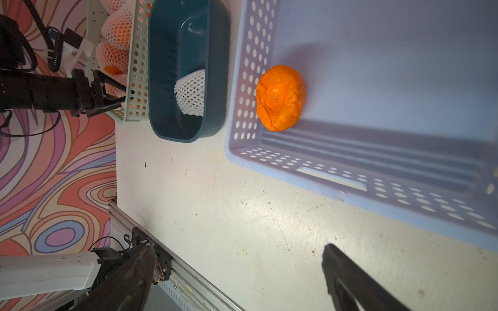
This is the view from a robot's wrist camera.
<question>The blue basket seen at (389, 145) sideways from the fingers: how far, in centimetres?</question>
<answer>Probably 17.1 centimetres to the right.</answer>
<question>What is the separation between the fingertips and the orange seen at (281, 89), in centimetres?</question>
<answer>18.4 centimetres from the fingertips.</answer>
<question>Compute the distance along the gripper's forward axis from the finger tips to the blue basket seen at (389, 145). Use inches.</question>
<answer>Around 4.8 inches to go.</answer>
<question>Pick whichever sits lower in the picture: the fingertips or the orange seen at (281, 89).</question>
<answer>In the picture, the fingertips appear lower than the orange seen at (281, 89).</answer>
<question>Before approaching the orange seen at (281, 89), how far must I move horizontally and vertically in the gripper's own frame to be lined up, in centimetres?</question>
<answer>Move 4.8 centimetres to the right and 6.0 centimetres up.</answer>
